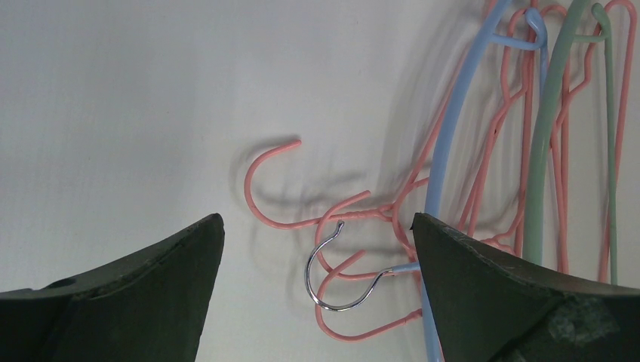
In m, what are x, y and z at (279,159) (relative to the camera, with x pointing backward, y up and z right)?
(-0.212, 0.015, -0.027)

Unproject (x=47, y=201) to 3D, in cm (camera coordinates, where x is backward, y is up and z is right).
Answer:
(-18.0, -1.1, -15.4)

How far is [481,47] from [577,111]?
12.0cm

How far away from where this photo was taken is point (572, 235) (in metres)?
0.278

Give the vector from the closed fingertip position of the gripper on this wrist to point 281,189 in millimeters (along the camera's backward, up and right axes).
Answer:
(-63, 13, -24)

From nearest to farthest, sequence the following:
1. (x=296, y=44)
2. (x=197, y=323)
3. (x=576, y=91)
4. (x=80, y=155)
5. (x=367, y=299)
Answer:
(x=197, y=323)
(x=80, y=155)
(x=296, y=44)
(x=367, y=299)
(x=576, y=91)

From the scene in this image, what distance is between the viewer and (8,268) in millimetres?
177

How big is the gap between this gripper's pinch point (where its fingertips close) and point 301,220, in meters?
0.069

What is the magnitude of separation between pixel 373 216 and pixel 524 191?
5.36 inches

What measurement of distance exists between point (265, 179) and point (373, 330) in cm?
13.2

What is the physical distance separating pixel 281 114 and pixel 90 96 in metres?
0.109

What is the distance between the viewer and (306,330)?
0.222 meters

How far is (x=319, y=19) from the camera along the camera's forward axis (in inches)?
8.43

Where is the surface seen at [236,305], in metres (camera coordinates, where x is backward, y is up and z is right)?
(-0.209, -0.080, -0.055)

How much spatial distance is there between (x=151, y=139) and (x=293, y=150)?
86mm

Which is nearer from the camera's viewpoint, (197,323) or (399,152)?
(197,323)

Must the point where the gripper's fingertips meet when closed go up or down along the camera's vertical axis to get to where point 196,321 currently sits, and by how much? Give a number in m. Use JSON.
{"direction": "down", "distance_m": 0.033}

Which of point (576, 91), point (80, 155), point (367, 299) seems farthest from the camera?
point (576, 91)

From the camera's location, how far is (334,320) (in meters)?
0.227

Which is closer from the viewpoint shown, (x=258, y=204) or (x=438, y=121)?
(x=258, y=204)

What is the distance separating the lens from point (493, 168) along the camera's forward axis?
0.836 ft

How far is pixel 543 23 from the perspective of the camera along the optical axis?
0.241 m

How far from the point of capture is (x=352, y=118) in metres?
0.223

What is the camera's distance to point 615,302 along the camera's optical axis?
47 mm

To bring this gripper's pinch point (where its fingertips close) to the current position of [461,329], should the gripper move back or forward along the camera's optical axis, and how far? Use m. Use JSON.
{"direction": "back", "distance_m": 0.050}

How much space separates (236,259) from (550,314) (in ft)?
0.586

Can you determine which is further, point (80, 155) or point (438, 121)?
point (438, 121)
